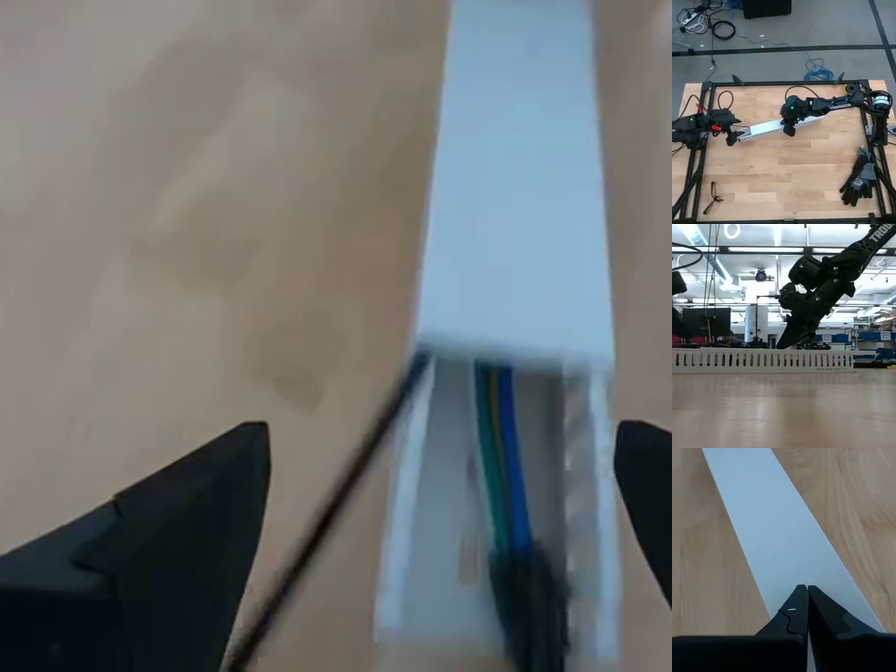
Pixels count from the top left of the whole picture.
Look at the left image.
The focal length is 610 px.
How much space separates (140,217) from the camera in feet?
0.739

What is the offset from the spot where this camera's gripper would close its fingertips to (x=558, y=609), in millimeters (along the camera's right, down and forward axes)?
(38, 53, 47)

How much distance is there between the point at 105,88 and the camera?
0.260 meters

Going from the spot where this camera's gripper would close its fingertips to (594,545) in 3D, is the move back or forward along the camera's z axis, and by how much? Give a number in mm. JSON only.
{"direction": "forward", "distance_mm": 47}

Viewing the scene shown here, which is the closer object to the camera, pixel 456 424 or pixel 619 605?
pixel 619 605

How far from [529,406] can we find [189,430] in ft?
0.342

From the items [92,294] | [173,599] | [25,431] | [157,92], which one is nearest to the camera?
[173,599]

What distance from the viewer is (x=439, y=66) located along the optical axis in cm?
27.0

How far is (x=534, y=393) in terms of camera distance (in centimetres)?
18.8

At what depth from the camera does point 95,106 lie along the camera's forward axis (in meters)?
0.254

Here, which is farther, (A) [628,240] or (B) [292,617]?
(A) [628,240]

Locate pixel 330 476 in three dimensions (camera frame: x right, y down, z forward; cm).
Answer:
(-0.1, 4.1, 17.8)

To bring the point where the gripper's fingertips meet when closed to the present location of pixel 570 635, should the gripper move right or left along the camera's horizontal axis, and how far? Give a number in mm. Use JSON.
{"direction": "right", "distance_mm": 40}

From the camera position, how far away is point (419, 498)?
0.176 m

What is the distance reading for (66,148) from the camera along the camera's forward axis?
24.1 centimetres

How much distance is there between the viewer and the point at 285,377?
7.65 inches

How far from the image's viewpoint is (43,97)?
25.6 centimetres

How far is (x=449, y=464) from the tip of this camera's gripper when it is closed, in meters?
0.076

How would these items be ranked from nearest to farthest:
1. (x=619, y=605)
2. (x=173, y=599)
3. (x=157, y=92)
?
(x=173, y=599)
(x=619, y=605)
(x=157, y=92)

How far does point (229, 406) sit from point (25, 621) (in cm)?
14.0

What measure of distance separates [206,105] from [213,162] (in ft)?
0.109

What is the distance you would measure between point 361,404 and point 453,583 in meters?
0.059

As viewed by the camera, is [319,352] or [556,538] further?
[319,352]

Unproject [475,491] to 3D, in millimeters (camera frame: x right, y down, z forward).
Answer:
(41, 46, 176)

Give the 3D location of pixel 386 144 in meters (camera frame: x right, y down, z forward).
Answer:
(0.021, -0.078, 0.246)

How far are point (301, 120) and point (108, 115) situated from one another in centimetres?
7.7

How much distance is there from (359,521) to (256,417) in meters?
0.044
